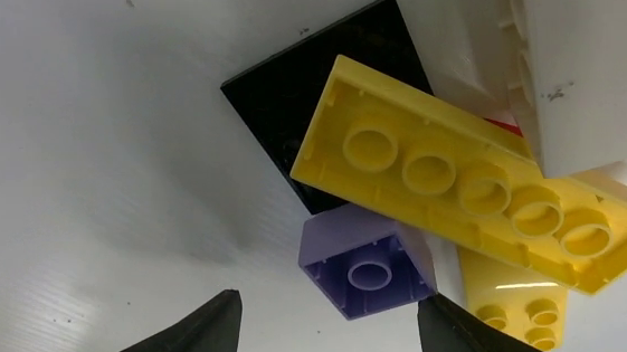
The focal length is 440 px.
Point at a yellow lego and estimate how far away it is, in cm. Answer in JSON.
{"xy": [386, 148], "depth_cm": 10.4}
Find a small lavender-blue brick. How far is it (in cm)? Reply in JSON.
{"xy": [368, 260], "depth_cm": 12.3}
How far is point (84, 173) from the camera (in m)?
0.14
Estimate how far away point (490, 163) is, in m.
0.10
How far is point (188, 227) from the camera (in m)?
0.15
